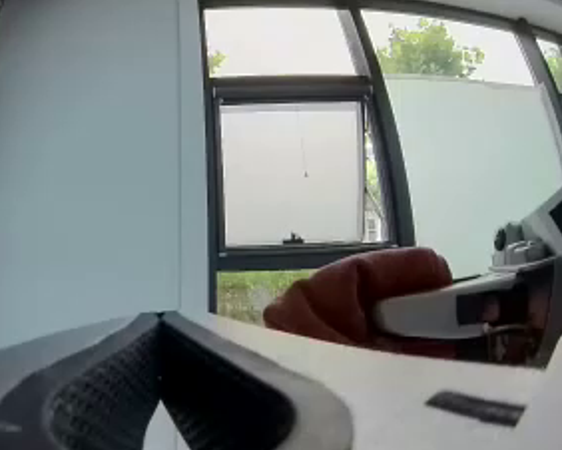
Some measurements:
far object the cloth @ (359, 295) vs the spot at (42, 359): the cloth @ (359, 295)
